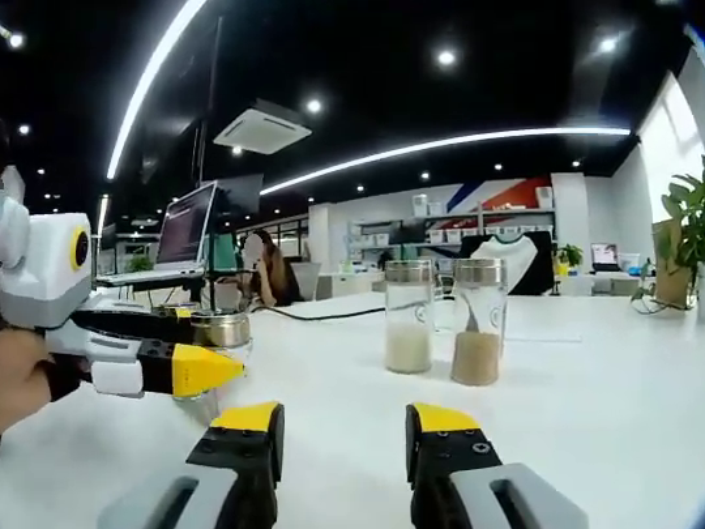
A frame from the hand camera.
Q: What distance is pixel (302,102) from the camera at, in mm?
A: About 2957 millimeters.
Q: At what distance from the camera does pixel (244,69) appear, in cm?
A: 217.5 centimeters.
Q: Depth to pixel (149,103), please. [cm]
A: It's 218.5 centimeters away.
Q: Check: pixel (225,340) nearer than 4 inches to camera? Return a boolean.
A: False
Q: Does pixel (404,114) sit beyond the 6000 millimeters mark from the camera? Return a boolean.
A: False
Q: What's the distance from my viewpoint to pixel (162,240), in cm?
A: It's roughly 79.4 centimeters from the lens.
